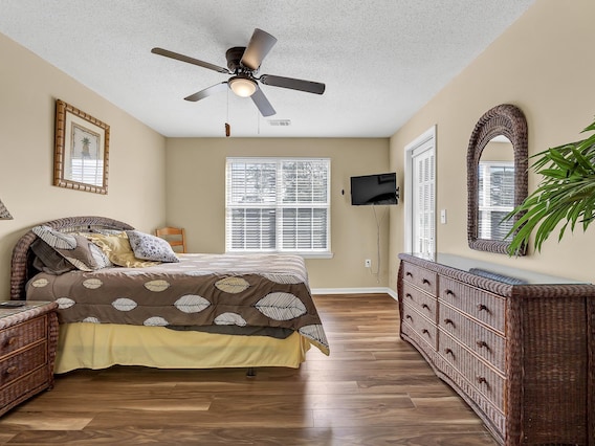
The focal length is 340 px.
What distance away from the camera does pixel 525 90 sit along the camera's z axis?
2.11 meters

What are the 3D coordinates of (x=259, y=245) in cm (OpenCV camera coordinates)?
(-58, 35, 522)

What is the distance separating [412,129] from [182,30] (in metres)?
2.89

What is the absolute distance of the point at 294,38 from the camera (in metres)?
2.42

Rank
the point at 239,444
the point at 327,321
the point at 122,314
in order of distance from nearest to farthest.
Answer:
the point at 239,444, the point at 122,314, the point at 327,321

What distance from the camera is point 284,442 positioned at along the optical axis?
177cm

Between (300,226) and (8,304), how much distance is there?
3551 mm

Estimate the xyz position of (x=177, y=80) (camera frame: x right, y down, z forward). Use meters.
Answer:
(-1.09, -1.30, 3.13)

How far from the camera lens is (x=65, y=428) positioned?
1929mm

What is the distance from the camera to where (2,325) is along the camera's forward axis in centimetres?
197

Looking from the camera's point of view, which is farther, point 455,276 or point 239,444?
point 455,276

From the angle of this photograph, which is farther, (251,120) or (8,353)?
(251,120)

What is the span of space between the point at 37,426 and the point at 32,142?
6.64 feet

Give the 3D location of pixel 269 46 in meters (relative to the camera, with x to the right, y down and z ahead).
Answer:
(-0.17, -1.11, 2.14)

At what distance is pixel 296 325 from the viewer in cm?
239

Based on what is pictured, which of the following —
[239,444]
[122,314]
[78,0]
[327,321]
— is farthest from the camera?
[327,321]

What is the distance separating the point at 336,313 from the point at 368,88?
2553 millimetres

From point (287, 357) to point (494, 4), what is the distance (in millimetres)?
2681

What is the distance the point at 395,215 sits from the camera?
490 centimetres

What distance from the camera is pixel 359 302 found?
4630mm

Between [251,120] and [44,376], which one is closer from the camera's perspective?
[44,376]

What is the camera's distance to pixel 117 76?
3.11 m

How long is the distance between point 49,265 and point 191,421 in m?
1.62
